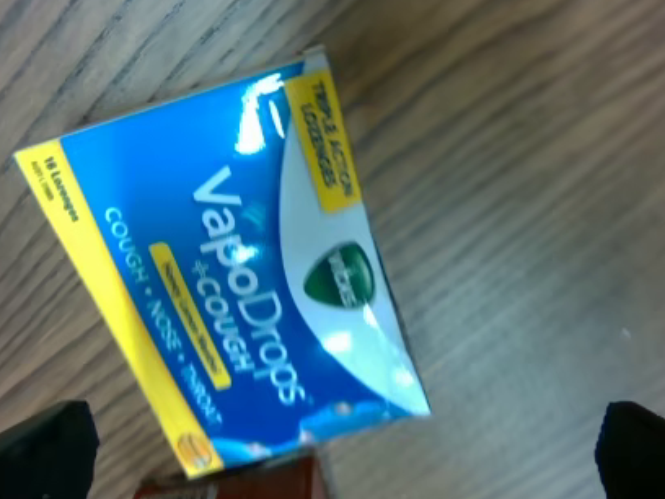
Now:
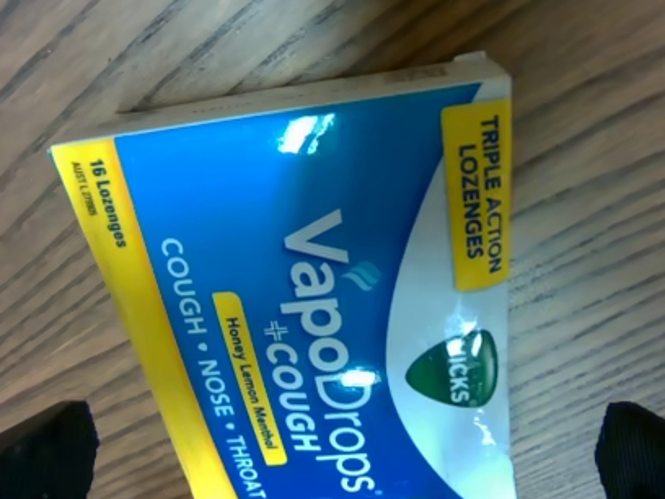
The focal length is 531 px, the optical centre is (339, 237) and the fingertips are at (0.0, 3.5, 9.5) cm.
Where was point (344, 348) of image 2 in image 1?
[253, 273]
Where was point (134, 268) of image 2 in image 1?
[87, 236]
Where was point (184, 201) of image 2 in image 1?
[117, 177]
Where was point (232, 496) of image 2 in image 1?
[195, 424]
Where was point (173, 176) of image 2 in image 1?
[108, 160]
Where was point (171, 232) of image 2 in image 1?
[111, 202]
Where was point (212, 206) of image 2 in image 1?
[137, 177]
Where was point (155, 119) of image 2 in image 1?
[90, 125]
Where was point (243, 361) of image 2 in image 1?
[180, 297]
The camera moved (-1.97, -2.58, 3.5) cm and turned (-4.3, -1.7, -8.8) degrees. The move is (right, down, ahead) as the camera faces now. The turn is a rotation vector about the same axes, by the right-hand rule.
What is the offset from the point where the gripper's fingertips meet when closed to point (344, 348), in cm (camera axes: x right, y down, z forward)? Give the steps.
Same point in image 1: (253, 273)
Lens distortion: small
With the camera's turn undone = (253, 273) rotated by (4.3, 1.7, 8.8) degrees = (268, 221)
Disparity in y = 221 - 348 = -127 px
Pixels from centre = 221 - 237 = -16 px
Depth = (focal length · move down - pixels from centre · move ahead) / disparity = (531 · (-2.58) - (-16) · 3.5) / (-127) = (-1369.98 - (-56)) / (-127) = -1313.98 / (-127) = 10.3 cm
Right of the camera = (x - centre x) · depth / focal length = (344 - 339) · 10.3 / 531 = 0.1 cm
Down from the camera = (y - centre y) · depth / focal length = (348 - 237) · 10.3 / 531 = 2.2 cm
Offset = (right, down, depth) - fingertips = (0.1, 2.2, 10.3) - (0.0, 3.5, 9.5) = (0.1, -1.3, 0.8) cm
Would closing now pinch that exact spot? maybe
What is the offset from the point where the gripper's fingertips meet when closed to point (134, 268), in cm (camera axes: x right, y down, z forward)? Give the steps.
Same point in image 1: (87, 236)
Lens distortion: small
With the camera's turn undone = (87, 236) rotated by (4.3, 1.7, 8.8) degrees = (111, 159)
Disparity in y = 159 - 268 = -109 px
Pixels from centre = 159 - 237 = -78 px
Depth = (focal length · move down - pixels from centre · move ahead) / disparity = (531 · (-2.58) - (-78) · 3.5) / (-109) = (-1369.98 - (-273)) / (-109) = -1096.98 / (-109) = 10.1 cm
Right of the camera = (x - centre x) · depth / focal length = (134 - 339) · 10.1 / 531 = -3.9 cm
Down from the camera = (y - centre y) · depth / focal length = (268 - 237) · 10.1 / 531 = 0.6 cm
Offset = (right, down, depth) - fingertips = (-3.9, 0.6, 10.1) - (0.0, 3.5, 9.5) = (-3.9, -2.9, 0.6) cm
Would closing now pinch that exact spot? no
